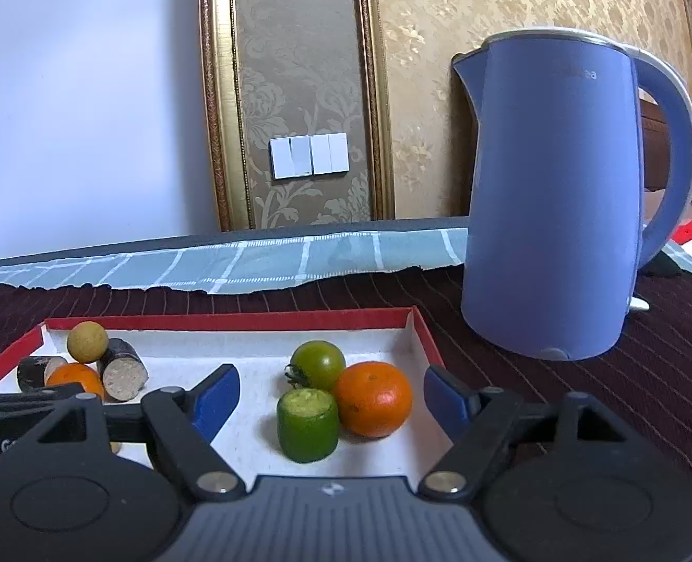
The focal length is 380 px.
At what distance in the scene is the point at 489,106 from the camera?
247 mm

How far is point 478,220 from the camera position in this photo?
0.948ft

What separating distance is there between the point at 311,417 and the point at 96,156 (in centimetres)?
89.7

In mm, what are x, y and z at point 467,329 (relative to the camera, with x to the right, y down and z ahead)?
(99, 39, 305)

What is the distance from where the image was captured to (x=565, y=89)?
19.6 centimetres

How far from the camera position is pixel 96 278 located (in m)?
0.453

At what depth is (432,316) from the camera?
324 mm

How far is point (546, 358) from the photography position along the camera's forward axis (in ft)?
0.830

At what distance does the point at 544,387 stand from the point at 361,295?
189 mm

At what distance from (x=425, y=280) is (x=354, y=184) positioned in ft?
1.850

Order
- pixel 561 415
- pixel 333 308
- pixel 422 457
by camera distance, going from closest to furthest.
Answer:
1. pixel 561 415
2. pixel 422 457
3. pixel 333 308

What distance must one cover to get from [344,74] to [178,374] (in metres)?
0.774

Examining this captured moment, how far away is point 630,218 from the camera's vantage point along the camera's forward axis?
0.731 feet

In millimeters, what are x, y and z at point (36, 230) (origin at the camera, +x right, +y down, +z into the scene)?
(-786, -127, 758)

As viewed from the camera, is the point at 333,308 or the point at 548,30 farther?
the point at 333,308

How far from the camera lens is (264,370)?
0.259 metres

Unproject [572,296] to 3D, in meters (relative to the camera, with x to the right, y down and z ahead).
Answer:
(0.156, 0.011, 0.236)

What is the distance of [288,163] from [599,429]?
82.6 centimetres

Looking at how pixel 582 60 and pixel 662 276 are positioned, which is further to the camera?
pixel 662 276

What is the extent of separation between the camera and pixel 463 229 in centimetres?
51.6

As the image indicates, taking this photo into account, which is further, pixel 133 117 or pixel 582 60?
pixel 133 117

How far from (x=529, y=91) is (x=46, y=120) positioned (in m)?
1.009

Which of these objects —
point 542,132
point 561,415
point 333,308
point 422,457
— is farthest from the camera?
point 333,308
